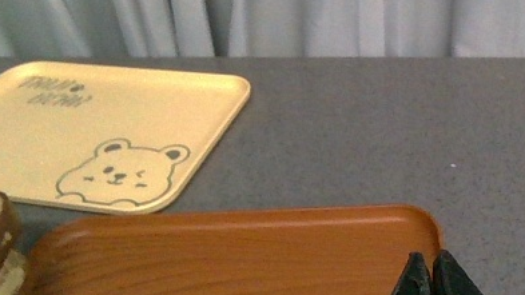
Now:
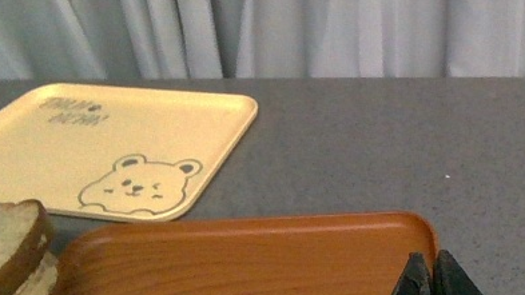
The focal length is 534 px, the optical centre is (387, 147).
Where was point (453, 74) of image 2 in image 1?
[459, 53]
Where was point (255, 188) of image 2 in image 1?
[247, 177]
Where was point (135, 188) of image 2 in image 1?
[117, 176]
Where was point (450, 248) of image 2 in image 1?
[455, 246]
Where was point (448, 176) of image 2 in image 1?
[453, 165]
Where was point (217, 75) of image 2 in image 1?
[208, 53]
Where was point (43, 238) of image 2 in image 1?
[7, 236]
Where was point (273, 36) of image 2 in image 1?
[267, 12]
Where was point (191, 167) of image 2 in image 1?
[178, 153]
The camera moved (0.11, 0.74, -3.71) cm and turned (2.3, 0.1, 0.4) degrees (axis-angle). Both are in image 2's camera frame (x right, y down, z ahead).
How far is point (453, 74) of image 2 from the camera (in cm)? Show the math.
Match in image 1: (459, 53)
Lens distortion: small
Corrected for the turn = (459, 53) rotated by (-2.3, -0.1, -0.4) degrees = (457, 74)
Shift in x = 457 − 453 = 4 px, too small to triangulate
Depth ≈ 70.3 cm
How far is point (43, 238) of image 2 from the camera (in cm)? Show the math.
Match in image 1: (7, 236)
Lens distortion: too large to triangulate
Depth ≈ 35.4 cm
